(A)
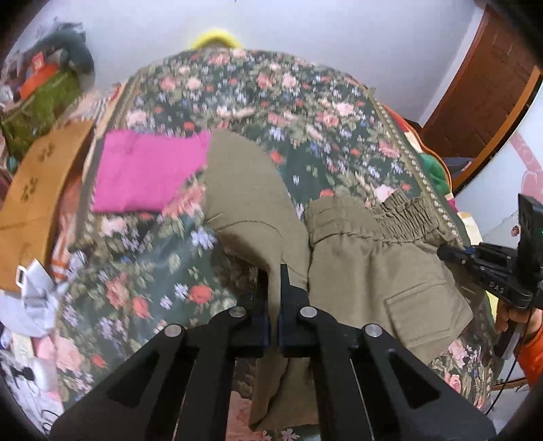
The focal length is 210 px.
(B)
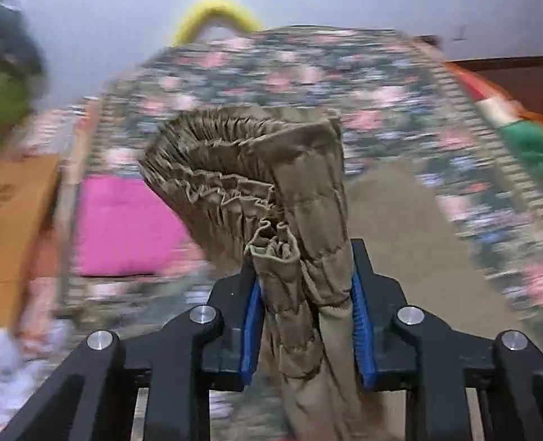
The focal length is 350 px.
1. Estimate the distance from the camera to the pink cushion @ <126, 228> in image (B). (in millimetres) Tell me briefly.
Estimated at 467 millimetres.
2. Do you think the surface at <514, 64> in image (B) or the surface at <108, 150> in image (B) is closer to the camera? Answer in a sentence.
The surface at <108, 150> in image (B) is the nearer one.
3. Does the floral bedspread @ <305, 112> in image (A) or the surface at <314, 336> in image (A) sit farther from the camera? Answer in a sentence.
The floral bedspread @ <305, 112> in image (A) is the more distant one.
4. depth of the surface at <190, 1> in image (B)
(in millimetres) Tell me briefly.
1201 millimetres.
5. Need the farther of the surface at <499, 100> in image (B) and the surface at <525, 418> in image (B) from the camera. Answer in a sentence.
That's the surface at <499, 100> in image (B).
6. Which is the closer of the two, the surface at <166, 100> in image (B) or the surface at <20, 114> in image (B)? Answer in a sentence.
That's the surface at <166, 100> in image (B).
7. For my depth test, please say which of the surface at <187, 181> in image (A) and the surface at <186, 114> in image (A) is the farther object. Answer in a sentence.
The surface at <186, 114> in image (A) is more distant.
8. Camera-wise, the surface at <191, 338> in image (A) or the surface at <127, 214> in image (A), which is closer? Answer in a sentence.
That's the surface at <191, 338> in image (A).
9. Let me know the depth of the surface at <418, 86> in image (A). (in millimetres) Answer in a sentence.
It's roughly 1329 millimetres from the lens.
